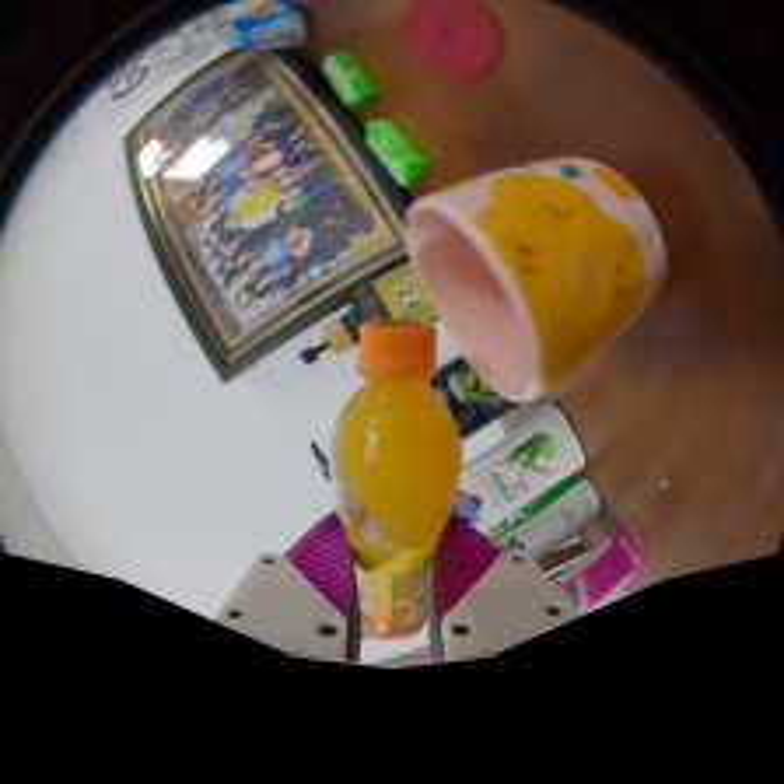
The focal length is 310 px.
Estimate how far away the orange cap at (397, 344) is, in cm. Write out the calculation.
Real size ~ 1.5 cm
Edges: (397, 323), (397, 376)
Apparent size = 376 - 323 = 53 px
Depth = focal length * real size / apparent size = 310 * 1.5 / 53 = 8.8 cm
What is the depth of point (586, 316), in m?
0.08
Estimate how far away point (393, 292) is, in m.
0.30
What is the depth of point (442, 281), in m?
0.15
